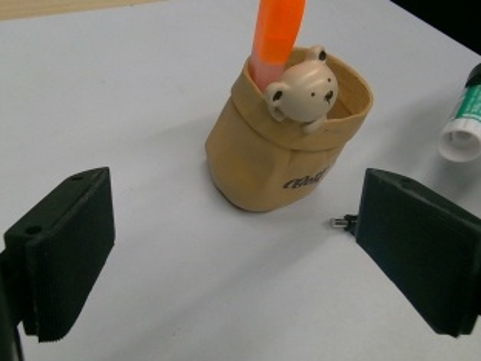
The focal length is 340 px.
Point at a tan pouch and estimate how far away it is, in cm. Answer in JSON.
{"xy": [270, 161], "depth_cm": 18.0}
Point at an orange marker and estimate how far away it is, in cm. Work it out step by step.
Location: (282, 22)
Edges: (255, 40), (292, 47)
Apparent size = √((292 - 255)² + (47 - 40)²) = 38 px
True size ≈ 1.7 cm
Distance = focal length × true size / apparent size = 340 × 1.7 / 38 = 15.2 cm
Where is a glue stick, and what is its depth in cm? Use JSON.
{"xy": [463, 141], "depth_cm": 22.0}
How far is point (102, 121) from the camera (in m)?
0.24
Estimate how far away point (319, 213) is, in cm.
22.8
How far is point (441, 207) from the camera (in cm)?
7.5
